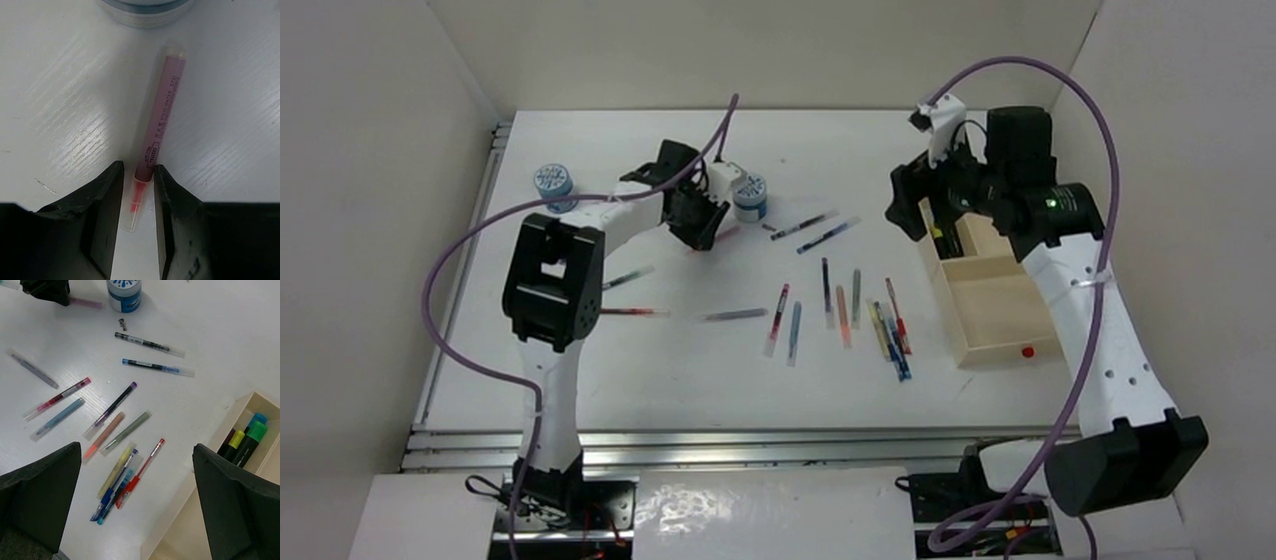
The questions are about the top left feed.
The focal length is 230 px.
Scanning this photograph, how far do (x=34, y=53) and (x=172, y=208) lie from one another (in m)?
0.116

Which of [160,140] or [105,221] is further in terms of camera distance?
[160,140]

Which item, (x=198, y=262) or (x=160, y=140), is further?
(x=160, y=140)

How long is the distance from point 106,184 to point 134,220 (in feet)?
0.232

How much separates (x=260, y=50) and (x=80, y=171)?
0.436ft

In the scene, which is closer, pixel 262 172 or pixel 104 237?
pixel 104 237

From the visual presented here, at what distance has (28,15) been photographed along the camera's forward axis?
127 mm

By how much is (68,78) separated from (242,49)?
0.336ft

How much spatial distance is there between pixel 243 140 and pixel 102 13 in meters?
0.112

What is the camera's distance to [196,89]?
137mm

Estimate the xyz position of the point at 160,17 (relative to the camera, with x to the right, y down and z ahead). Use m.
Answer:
(0.009, -0.058, 0.108)

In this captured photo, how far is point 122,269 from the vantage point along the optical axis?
0.179m

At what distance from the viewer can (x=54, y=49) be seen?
5.20 inches

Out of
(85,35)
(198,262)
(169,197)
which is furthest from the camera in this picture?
(85,35)

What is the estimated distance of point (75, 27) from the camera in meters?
0.128

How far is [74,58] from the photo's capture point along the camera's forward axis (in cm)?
13.3

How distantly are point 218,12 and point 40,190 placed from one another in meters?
0.156

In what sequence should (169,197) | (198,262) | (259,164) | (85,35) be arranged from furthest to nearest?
(259,164) > (85,35) > (169,197) > (198,262)

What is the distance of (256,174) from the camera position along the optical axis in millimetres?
152

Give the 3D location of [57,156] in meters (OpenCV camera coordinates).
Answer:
(-0.054, 0.011, 0.152)

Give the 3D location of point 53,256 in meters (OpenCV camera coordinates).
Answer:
(-0.020, 0.027, 0.052)

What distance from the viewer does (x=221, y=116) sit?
0.462 feet

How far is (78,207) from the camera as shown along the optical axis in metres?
0.077
